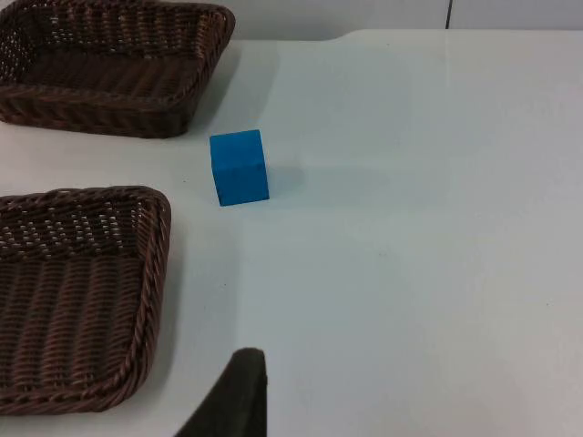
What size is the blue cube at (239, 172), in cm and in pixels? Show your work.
Actual size ~ 6.7 cm
Endpoints: (234, 133), (243, 203)
Apparent size = sqrt((243 - 234)**2 + (203 - 133)**2) = 71 px
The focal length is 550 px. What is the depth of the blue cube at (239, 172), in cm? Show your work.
Depth = focal length * actual size / apparent size = 550 * 6.7 / 71 = 51.9 cm
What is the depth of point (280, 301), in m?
0.462
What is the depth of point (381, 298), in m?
0.457
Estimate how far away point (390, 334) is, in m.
0.435
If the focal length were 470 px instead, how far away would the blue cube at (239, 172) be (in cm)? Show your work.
Depth = focal length * actual size / apparent size = 470 * 6.7 / 71 = 44.4 cm
